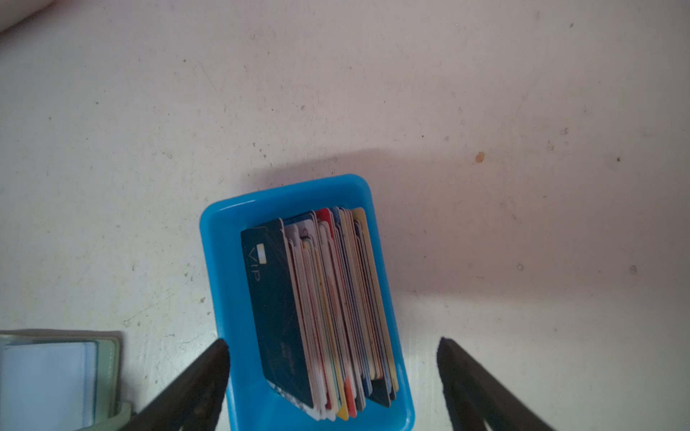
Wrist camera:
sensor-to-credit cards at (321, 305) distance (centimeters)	12.4
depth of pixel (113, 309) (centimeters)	16.9
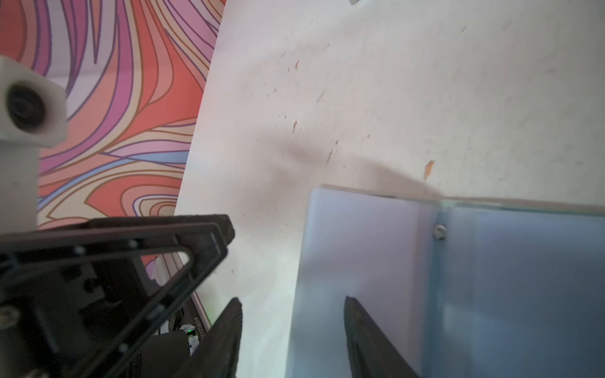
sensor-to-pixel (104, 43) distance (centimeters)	38.2
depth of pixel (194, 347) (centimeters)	24.8
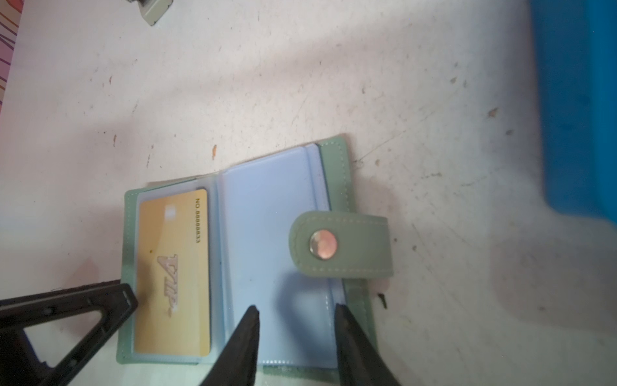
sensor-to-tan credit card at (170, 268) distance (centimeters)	12.8
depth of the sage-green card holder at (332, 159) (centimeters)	10.9
